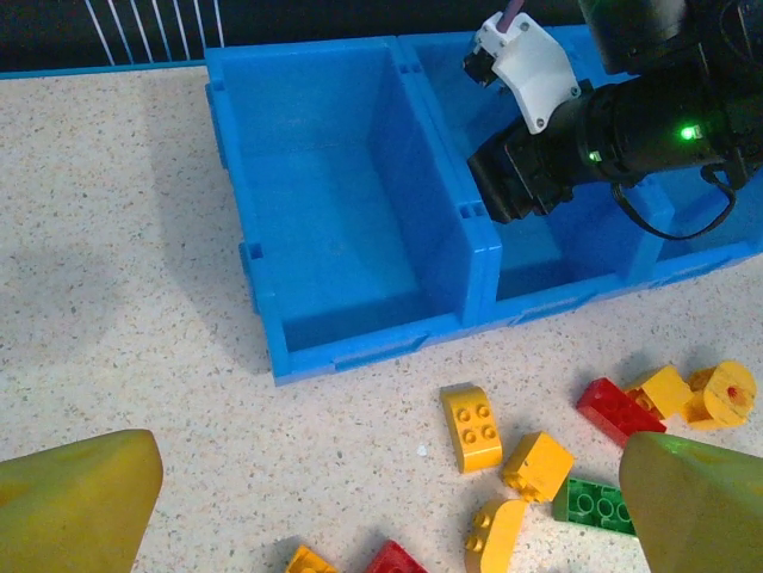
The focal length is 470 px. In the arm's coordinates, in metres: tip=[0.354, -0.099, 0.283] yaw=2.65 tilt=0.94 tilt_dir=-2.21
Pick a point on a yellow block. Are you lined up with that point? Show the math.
Yellow block: pixel (472, 429)
Going straight down, the gripper lands at: (314, 494)
Error right in the image: about 0.116 m
Error up in the image: about 0.046 m
Image right, in the arm's axes = (cos(yaw), sin(yaw)) = (cos(2.65), sin(2.65)) = (-0.882, 0.472)
Image up, in the arm's axes = (-sin(yaw), cos(yaw)) = (-0.472, -0.882)
Move = error right * image right + error up * image up = 0.116 * (-0.882, 0.472) + 0.046 * (-0.472, -0.882) = (-0.124, 0.014) m
Target = tip + move = (0.354, -0.099) + (-0.124, 0.014) = (0.230, -0.085) m
Distance to move = sqrt((-0.124)^2 + 0.014^2) = 0.125 m
Lined up (within 0.02 m)? 0.125 >= 0.02, so no
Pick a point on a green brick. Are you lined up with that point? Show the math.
Green brick: pixel (591, 504)
Going straight down, the gripper lands at: (314, 494)
Error right in the image: about 0.206 m
Error up in the image: about -0.005 m
Image right, in the arm's axes = (cos(yaw), sin(yaw)) = (cos(2.65), sin(2.65)) = (-0.882, 0.472)
Image up, in the arm's axes = (-sin(yaw), cos(yaw)) = (-0.472, -0.882)
Move = error right * image right + error up * image up = 0.206 * (-0.882, 0.472) + (-0.005) * (-0.472, -0.882) = (-0.179, 0.102) m
Target = tip + move = (0.354, -0.099) + (-0.179, 0.102) = (0.175, 0.003) m
Distance to move = sqrt((-0.179)^2 + 0.102^2) = 0.206 m
Lined up (within 0.02 m)? 0.206 >= 0.02, so no
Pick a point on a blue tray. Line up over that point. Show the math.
Blue tray: pixel (377, 259)
Going straight down, the gripper lands at: (314, 494)
Error right in the image: about 0.042 m
Error up in the image: about 0.193 m
Image right, in the arm's axes = (cos(yaw), sin(yaw)) = (cos(2.65), sin(2.65)) = (-0.882, 0.472)
Image up, in the arm's axes = (-sin(yaw), cos(yaw)) = (-0.472, -0.882)
Move = error right * image right + error up * image up = 0.042 * (-0.882, 0.472) + 0.193 * (-0.472, -0.882) = (-0.128, -0.150) m
Target = tip + move = (0.354, -0.099) + (-0.128, -0.150) = (0.226, -0.249) m
Distance to move = sqrt((-0.128)^2 + (-0.150)^2) = 0.197 m
Lined up already (within 0.02 m)? 0.197 >= 0.02, so no
